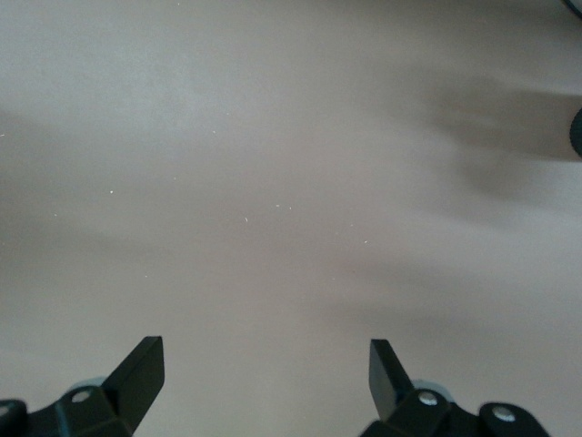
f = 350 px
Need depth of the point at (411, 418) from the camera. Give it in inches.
Looks like 3.8 inches.
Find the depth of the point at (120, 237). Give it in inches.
That's 22.5 inches.
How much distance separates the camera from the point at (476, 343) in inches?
Around 23.3 inches.
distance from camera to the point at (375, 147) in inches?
The depth is 21.3 inches.
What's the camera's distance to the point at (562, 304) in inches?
22.7 inches from the camera.
